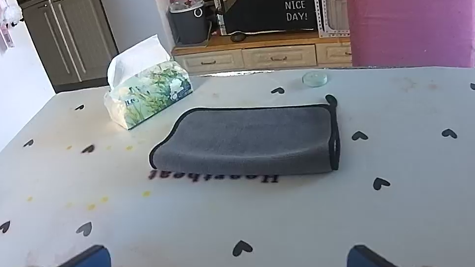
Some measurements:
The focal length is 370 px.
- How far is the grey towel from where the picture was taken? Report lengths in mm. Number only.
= 578
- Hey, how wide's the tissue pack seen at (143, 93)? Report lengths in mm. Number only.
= 176
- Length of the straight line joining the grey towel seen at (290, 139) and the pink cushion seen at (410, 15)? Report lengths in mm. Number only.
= 1565
